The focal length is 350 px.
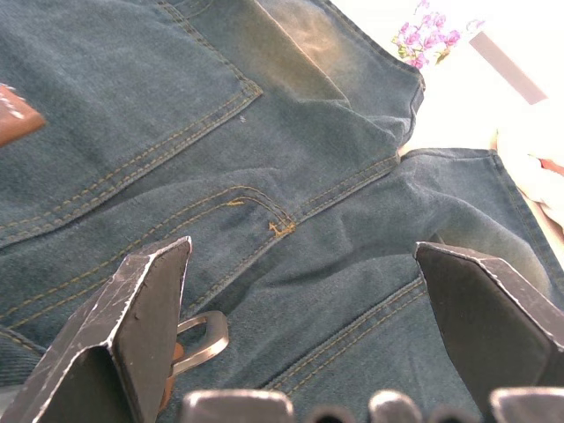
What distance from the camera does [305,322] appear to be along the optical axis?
179 millimetres

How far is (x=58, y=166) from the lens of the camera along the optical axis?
16.4cm

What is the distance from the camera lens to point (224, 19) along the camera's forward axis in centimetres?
27.1

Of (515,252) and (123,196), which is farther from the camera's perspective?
(515,252)

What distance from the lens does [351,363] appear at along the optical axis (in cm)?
18.5

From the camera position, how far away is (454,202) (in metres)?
0.282

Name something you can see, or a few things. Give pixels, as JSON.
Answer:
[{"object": "silver buckle", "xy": [202, 339]}]

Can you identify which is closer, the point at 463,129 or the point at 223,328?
the point at 223,328

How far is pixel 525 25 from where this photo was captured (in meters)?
0.545

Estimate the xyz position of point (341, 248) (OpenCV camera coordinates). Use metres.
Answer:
(0.037, 0.023, 0.215)

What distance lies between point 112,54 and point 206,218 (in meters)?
0.123

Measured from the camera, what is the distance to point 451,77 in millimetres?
454

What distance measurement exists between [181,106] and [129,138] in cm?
4.3

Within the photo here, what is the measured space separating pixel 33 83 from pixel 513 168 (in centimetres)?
45.5

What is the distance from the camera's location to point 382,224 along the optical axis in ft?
0.786

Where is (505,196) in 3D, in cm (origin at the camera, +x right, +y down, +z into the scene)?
(23.5, -1.6, 36.1)

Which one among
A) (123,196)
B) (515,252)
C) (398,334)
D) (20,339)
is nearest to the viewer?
(20,339)

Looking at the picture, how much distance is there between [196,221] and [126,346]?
0.120 meters
